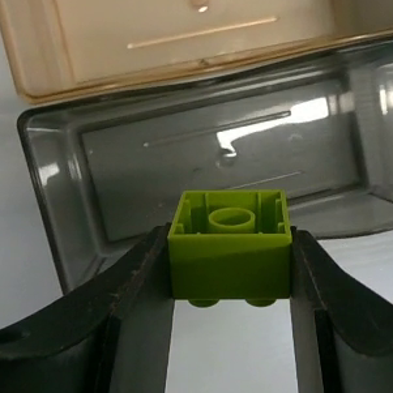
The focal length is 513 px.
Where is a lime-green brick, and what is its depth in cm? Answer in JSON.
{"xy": [229, 244], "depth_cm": 12.9}
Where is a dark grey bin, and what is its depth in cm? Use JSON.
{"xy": [225, 141], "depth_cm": 26.8}
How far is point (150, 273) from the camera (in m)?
0.108
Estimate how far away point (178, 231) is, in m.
0.138
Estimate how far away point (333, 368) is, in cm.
6.4
